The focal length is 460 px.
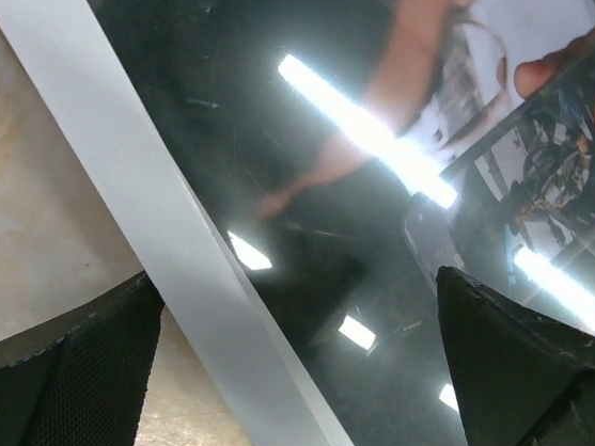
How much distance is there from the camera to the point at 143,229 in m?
0.136

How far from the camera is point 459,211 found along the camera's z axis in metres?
0.182

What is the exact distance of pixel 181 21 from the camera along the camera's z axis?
0.146 m

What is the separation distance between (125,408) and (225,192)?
72mm

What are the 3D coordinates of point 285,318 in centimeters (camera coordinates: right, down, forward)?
(-0.4, 3.4, 16.7)

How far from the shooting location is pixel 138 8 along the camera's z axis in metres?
0.141

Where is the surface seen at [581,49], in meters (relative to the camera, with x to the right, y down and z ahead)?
(0.117, -0.072, 0.187)

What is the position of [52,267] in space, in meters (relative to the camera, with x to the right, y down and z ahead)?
(-0.076, 0.014, 0.144)

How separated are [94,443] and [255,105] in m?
0.108

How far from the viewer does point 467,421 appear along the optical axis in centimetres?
12.0

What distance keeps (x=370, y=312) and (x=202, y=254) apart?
0.071 meters

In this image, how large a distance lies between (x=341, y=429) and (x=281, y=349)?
4.1 cm

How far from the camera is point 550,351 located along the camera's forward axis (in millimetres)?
81

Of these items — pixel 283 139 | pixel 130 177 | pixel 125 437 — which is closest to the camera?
pixel 125 437

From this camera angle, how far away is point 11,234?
139 mm

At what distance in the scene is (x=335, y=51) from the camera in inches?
6.31

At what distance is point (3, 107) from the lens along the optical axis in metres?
0.135

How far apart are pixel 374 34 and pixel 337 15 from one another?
15 millimetres

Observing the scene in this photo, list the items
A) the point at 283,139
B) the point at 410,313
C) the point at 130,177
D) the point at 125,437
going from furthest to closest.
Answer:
the point at 410,313, the point at 283,139, the point at 130,177, the point at 125,437

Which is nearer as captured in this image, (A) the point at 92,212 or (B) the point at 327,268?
(A) the point at 92,212

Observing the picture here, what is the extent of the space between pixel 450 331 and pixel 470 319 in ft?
0.061

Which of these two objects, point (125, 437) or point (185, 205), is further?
point (185, 205)

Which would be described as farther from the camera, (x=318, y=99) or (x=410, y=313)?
(x=410, y=313)
